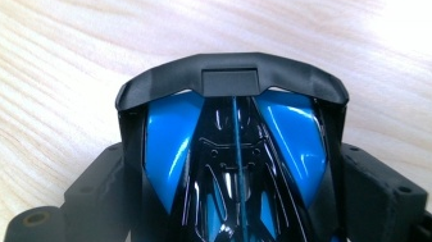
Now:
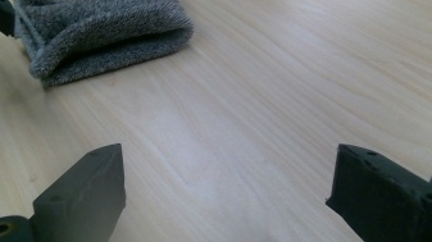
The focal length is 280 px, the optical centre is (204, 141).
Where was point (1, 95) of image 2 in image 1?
out of view
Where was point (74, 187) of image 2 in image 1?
on the gripper
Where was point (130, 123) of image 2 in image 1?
out of view
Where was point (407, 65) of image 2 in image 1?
out of view
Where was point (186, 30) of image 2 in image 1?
out of view
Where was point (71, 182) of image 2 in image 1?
on the gripper
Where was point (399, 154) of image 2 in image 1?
hidden
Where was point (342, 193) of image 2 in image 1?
on the gripper
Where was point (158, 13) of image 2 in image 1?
out of view
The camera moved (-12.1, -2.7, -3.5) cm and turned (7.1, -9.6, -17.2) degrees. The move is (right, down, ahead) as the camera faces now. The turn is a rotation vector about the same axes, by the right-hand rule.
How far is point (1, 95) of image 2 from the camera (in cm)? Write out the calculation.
Same point in image 1: out of view, so can't triangulate
Depth ≈ 24.2 cm
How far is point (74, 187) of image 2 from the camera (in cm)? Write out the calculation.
Same point in image 1: it moves with the camera, so can't triangulate
Depth ≈ 6.9 cm
